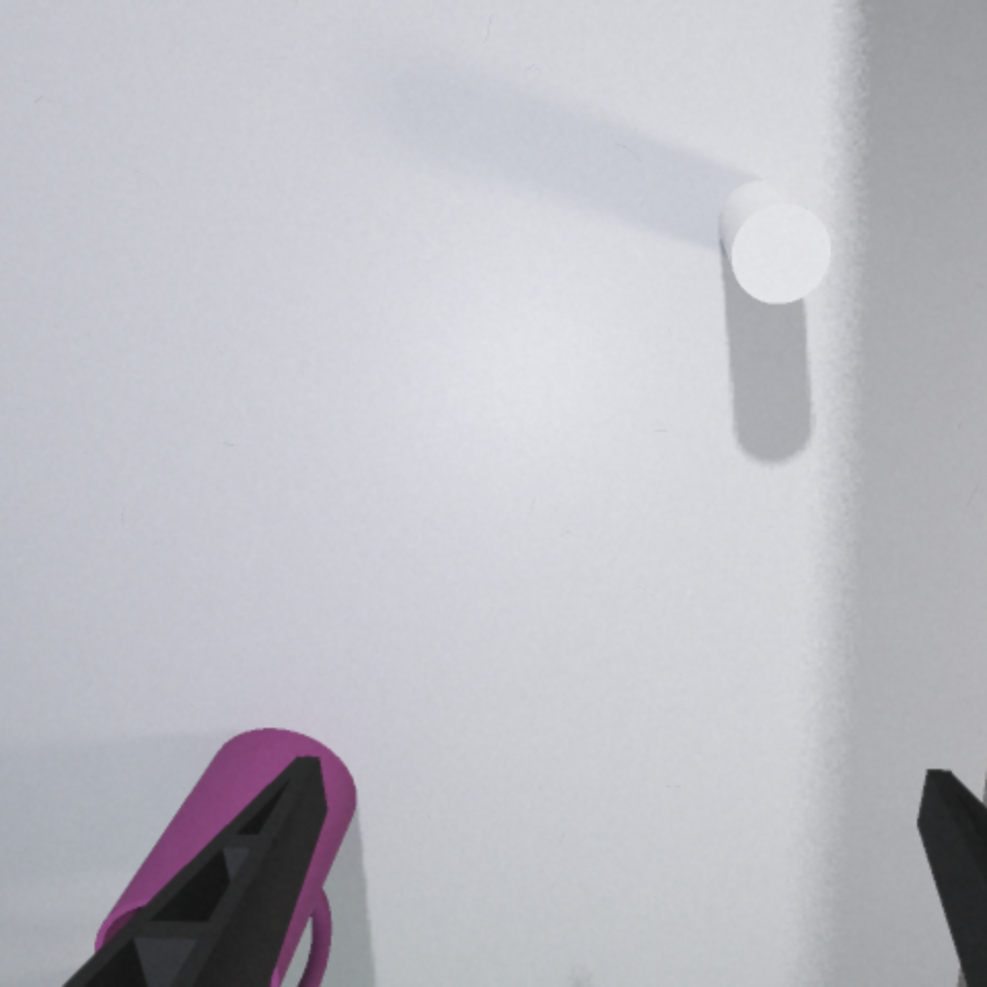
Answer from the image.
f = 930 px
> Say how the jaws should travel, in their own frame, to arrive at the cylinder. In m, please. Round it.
right: 0.05; up: 0.06; forward: 0.18
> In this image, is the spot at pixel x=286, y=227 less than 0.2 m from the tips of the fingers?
Nope
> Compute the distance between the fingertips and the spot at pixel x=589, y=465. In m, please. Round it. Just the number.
0.26
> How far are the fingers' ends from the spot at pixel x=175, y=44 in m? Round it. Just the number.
0.33
